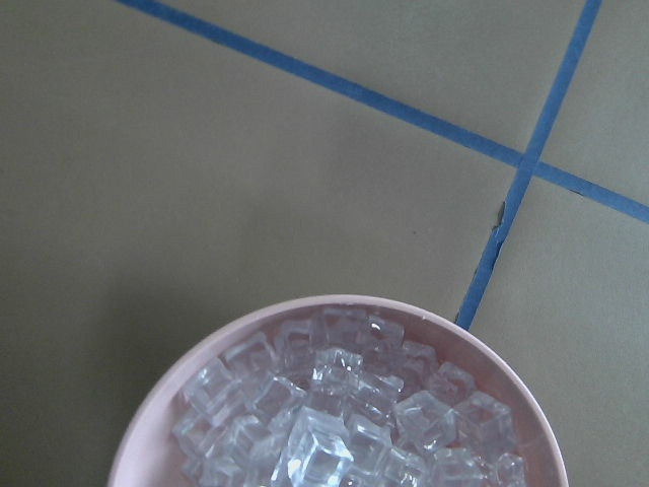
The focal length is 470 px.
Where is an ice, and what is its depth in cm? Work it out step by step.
Pixel: (424, 420)
Endpoints: (399, 434), (451, 409)
Span in pixels = sqrt((451 - 399)^2 + (434 - 409)^2) = 58 px
True span ≈ 3.0 cm
Distance = focal length * true span / span in pixels = 470 * 3.0 / 58 = 24.3 cm
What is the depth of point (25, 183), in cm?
29.6
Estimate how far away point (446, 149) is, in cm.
30.2
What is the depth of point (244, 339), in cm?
24.7
